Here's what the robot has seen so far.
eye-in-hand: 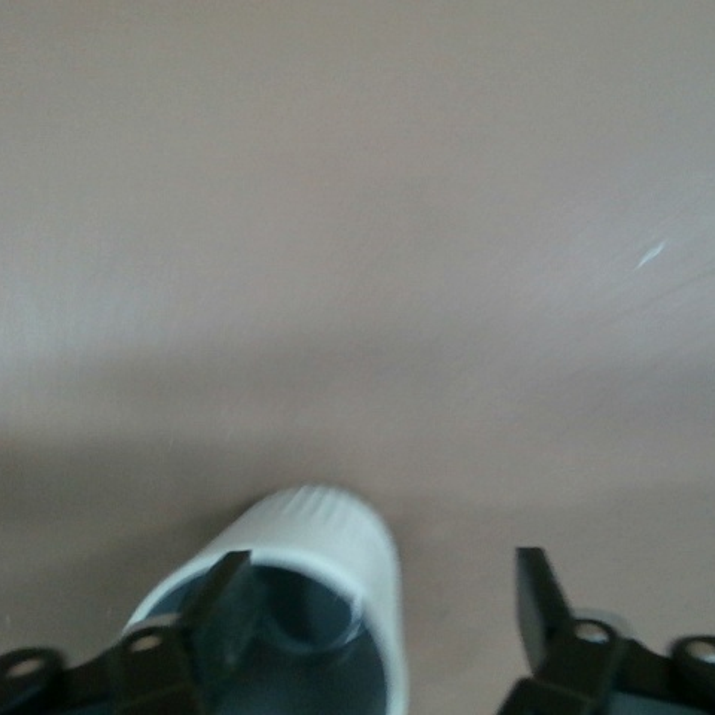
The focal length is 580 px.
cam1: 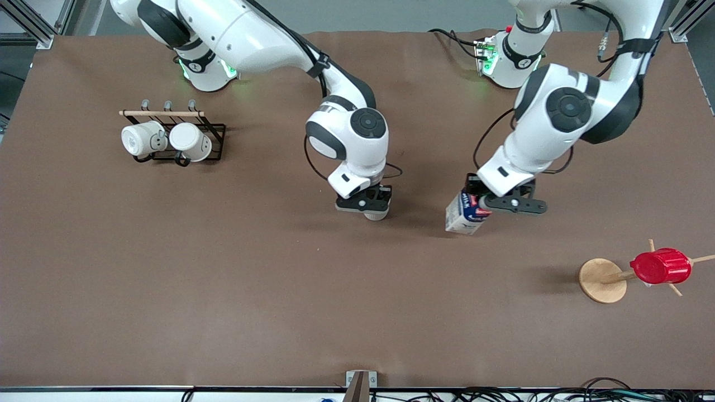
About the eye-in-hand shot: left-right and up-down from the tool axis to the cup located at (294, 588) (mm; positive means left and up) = (42, -42)
